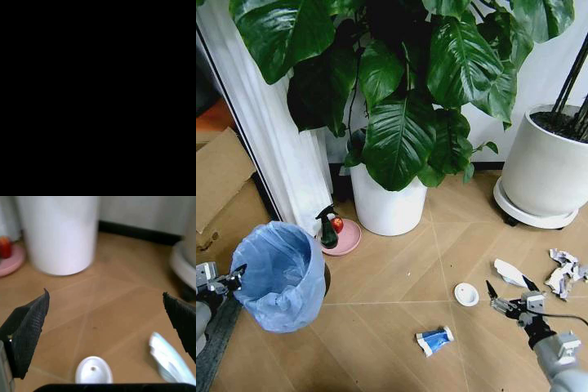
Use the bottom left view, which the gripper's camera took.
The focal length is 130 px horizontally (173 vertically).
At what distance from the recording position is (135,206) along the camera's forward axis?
0.908 m

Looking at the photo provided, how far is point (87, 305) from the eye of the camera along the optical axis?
547mm

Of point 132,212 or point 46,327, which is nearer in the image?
point 46,327

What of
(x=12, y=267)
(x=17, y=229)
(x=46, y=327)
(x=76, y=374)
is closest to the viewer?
(x=76, y=374)

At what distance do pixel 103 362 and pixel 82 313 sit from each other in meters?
0.182

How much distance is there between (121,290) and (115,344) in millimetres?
225

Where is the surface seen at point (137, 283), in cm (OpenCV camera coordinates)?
(19.6, -3.7, 66.7)

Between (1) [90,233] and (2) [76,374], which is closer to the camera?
(2) [76,374]

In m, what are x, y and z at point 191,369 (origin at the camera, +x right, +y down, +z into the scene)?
(0.296, 0.180, 0.431)

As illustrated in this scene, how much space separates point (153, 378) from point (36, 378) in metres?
0.344

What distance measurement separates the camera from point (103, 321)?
0.509 meters

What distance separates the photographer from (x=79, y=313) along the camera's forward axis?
518mm

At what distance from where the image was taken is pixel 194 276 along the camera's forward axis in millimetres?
569

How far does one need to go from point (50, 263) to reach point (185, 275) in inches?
23.69

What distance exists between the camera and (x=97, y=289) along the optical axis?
2.004 ft

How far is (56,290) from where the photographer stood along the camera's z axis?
580 millimetres

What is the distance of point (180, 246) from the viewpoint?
2.224 feet

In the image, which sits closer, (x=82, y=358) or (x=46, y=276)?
(x=82, y=358)

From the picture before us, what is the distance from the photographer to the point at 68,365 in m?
0.398

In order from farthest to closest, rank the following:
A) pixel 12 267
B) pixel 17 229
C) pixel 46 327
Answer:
pixel 17 229 > pixel 12 267 > pixel 46 327

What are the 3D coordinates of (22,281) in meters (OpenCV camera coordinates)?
(-0.346, -0.041, 0.588)

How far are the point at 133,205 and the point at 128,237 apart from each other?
0.518 feet

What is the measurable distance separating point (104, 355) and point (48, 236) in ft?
1.339
